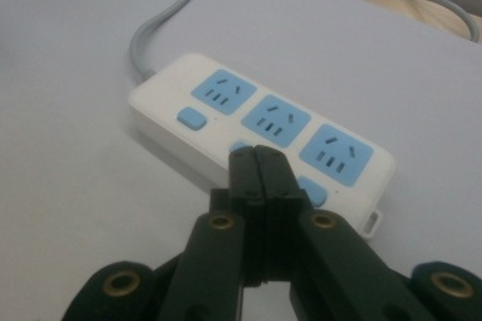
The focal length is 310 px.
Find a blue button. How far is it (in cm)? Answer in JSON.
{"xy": [191, 118], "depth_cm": 19.3}
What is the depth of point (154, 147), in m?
0.22
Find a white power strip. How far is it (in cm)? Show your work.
Position in the image: (208, 111)
Endpoints: (141, 86), (375, 203)
Size in the image = sqrt((375 - 141)**2 + (203 - 86)**2) = 262 px
Actual size ~ 16.3 cm
Depth = focal length * actual size / size in the image = 310 * 16.3 / 262 = 19.3 cm
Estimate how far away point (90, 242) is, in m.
0.18
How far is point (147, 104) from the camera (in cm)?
20.3
